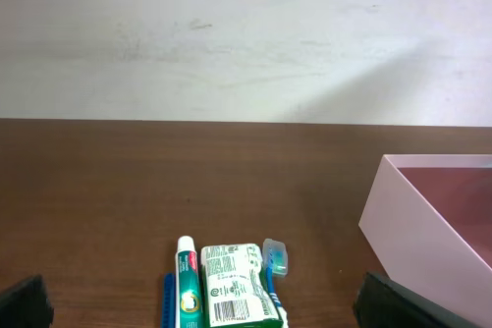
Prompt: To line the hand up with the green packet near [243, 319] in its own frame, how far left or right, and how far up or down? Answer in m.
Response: Shift 0.028 m to the right and 0.124 m down.

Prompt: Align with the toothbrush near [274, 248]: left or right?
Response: Right, I think.

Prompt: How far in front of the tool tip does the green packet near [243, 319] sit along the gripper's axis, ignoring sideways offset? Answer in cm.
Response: 9.3 cm along the approach axis.

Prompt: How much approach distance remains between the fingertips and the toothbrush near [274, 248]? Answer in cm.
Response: 18.6 cm ahead.

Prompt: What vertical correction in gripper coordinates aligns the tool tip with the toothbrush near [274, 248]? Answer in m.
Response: The TCP, moving up or down in the end effector's frame to center on the toothbrush near [274, 248], needs to go 0.133 m down.

